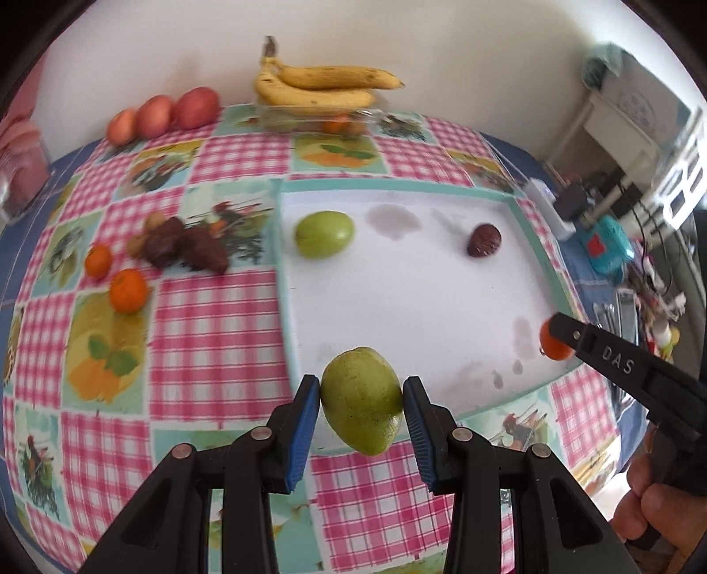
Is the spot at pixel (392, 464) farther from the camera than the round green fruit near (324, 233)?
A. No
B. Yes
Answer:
A
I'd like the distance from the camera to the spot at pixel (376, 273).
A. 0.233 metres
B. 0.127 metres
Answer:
A
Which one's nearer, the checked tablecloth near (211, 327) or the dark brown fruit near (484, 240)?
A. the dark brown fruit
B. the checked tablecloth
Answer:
B
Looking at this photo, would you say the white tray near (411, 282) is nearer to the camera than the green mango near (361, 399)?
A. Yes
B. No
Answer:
B
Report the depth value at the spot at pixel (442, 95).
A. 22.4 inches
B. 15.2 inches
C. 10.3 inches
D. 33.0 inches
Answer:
B
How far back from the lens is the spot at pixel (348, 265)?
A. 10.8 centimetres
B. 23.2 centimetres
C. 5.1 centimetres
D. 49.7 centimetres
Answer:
B
